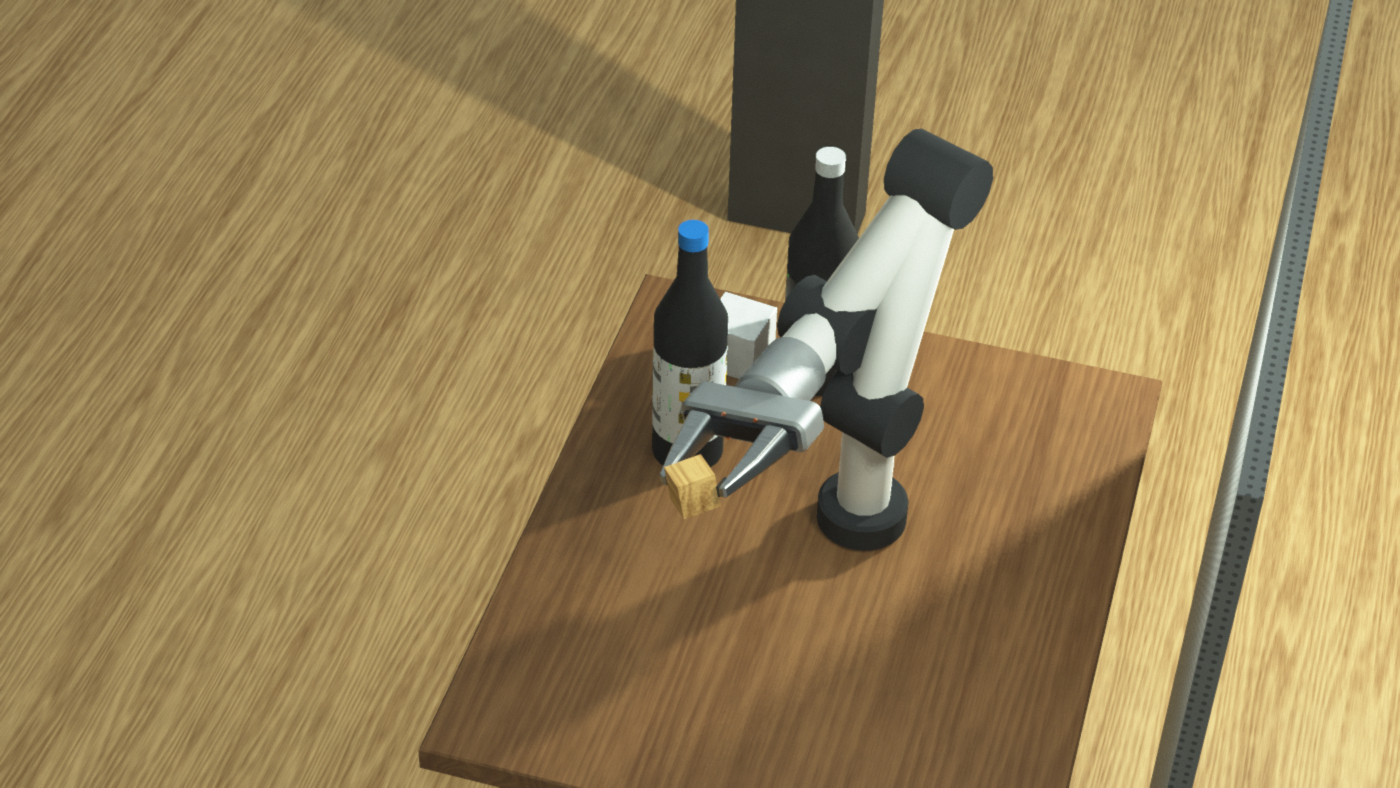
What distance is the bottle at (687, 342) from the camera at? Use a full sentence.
The bottle at (687, 342) has a depth from the camera of 2.55 meters.
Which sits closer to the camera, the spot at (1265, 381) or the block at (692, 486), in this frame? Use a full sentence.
From the camera's viewpoint, the closer of the spot at (1265, 381) and the block at (692, 486) is the spot at (1265, 381).
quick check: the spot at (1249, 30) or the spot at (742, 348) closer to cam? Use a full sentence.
Between the spot at (1249, 30) and the spot at (742, 348), the one closer to the camera is the spot at (742, 348).
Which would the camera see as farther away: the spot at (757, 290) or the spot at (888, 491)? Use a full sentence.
Ranking the spot at (757, 290) and the spot at (888, 491) by depth, the farther comes out as the spot at (757, 290).
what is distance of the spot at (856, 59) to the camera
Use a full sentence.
The spot at (856, 59) sits 4.02 meters from the camera.
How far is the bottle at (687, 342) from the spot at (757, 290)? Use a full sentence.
The straight-line distance between the bottle at (687, 342) and the spot at (757, 290) is 1.65 meters.
